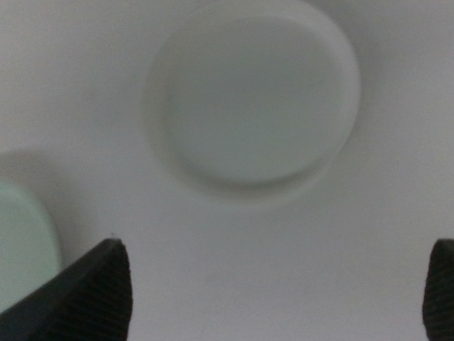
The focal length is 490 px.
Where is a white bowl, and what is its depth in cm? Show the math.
Position in the image: (253, 90)
Edge pixels: (178, 171), (331, 18)
Size in the image = √((331 − 178)² + (171 − 18)²) = 216 px
Actual size ≈ 17.9 cm
Depth = focal length × actual size ÷ size in the image = 490 × 17.9 ÷ 216 = 40.6 cm
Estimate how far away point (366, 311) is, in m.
0.343
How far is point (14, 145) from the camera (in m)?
0.450
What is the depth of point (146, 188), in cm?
40.8
